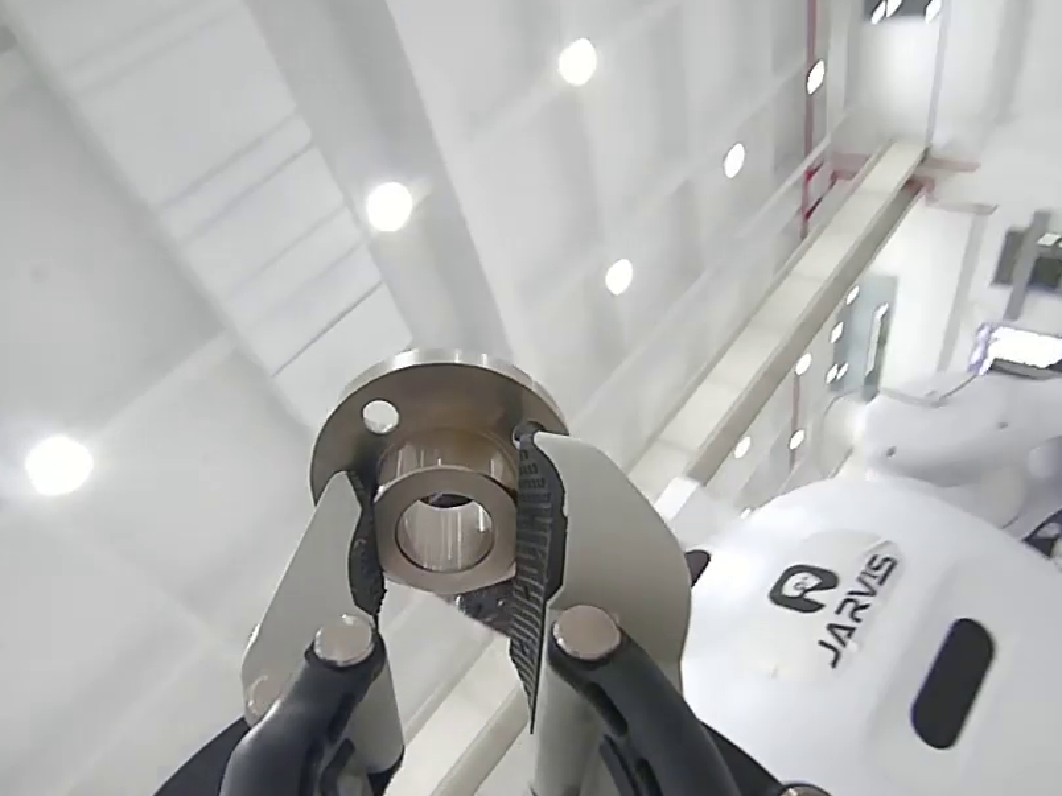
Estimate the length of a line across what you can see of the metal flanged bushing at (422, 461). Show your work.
True size ~ 4.3 cm
Endpoints: (323, 425), (515, 496)
Size in pixels = sqrt((515 - 323)**2 + (496 - 425)**2) = 205 px
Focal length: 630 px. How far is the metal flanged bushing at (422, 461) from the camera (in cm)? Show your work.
Distance from the camera = focal length * true size / size in pixels = 630 * 4.3 / 205 = 13.2 cm
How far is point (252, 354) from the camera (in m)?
3.70
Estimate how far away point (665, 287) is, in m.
5.67
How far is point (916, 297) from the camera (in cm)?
628.6
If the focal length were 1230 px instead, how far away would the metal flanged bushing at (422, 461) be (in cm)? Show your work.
Distance from the camera = focal length * true size / size in pixels = 1230 * 4.3 / 205 = 25.8 cm
